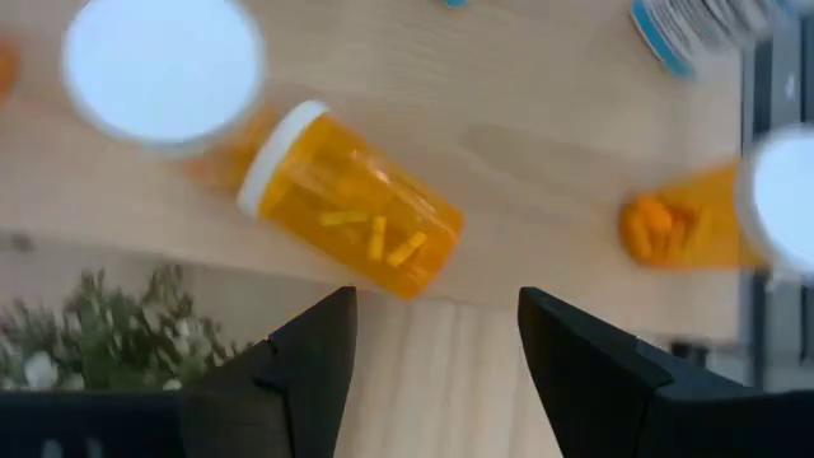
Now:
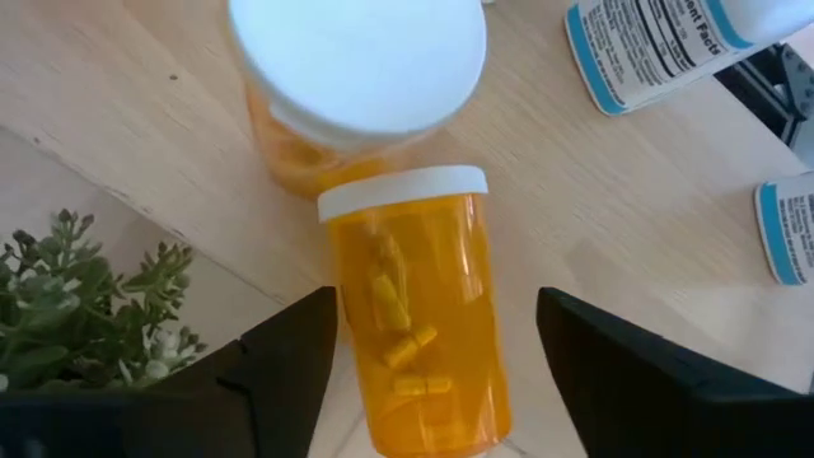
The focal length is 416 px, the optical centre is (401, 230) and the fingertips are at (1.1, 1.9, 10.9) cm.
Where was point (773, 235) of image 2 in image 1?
[651, 33]
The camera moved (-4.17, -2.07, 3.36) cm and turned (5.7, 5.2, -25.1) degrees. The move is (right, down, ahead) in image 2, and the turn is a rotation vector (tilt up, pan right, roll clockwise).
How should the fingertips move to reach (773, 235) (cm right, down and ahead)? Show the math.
In image 1: (651, 33)
Lens distortion: small
Corrected for the turn = (651, 33) rotated by (-5.7, -5.2, 25.1) degrees = (643, 194)
Disparity in x = 643 - 773 = -130 px
Pixels from centre = 643 - 401 = 242 px
Depth = (focal length * move right - pixels from centre * move ahead) / disparity = (416 * (-4.17) - 242 * 3.36) / (-130) = (-1734.72 - 813.12) / (-130) = -2547.84 / (-130) = 19.6 cm
Right of the camera ~ 17.8 cm
Down from the camera ~ 0.2 cm
From the fingertips = (right, down, depth) - fingertips = (17.8, 0.2, 19.6) - (1.1, 1.9, 10.9) = (16.7, -1.7, 8.7) cm
Between the fingers? no
